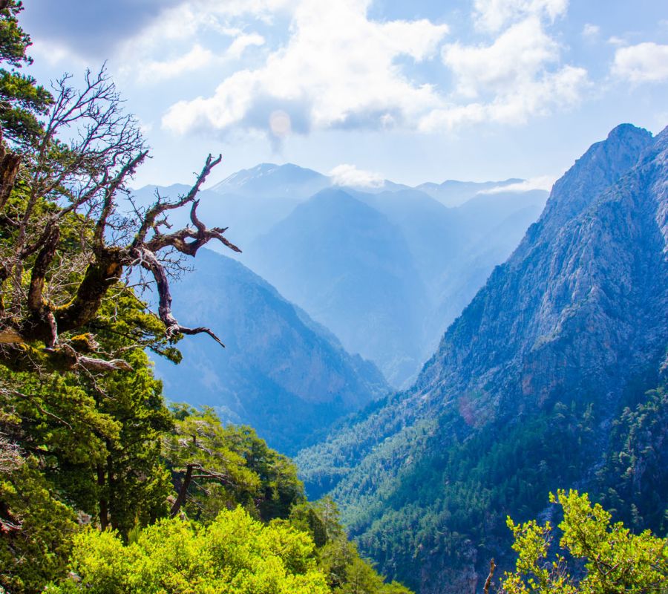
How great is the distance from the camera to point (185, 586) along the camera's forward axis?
48.4 feet

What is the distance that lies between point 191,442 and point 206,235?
88.4 ft

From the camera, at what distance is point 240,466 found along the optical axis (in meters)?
45.8

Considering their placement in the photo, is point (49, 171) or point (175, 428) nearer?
point (49, 171)

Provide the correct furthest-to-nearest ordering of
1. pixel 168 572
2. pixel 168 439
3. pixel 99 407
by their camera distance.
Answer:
pixel 168 439
pixel 99 407
pixel 168 572

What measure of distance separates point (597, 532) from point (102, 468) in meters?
21.4

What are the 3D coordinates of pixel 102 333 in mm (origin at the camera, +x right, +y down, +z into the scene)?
(-9711, 1543, 19578)

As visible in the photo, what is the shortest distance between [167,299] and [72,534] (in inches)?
488

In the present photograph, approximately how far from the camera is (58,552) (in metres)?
15.9

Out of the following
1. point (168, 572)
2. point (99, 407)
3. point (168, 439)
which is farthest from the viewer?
point (168, 439)

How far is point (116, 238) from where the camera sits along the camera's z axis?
965 centimetres

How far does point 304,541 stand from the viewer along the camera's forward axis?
24.4 metres

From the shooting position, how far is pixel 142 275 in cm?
1021

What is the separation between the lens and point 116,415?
21859 mm

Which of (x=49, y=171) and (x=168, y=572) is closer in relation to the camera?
(x=49, y=171)

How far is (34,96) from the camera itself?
22750mm

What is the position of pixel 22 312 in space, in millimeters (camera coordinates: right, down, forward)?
(-6419, 329, 9609)

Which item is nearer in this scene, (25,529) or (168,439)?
(25,529)

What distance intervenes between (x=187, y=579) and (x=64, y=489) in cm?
749

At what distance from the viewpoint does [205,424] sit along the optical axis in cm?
4188

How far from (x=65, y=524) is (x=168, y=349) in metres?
8.77

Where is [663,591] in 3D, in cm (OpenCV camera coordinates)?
(1258, 1125, 1781)

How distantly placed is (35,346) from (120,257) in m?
5.81
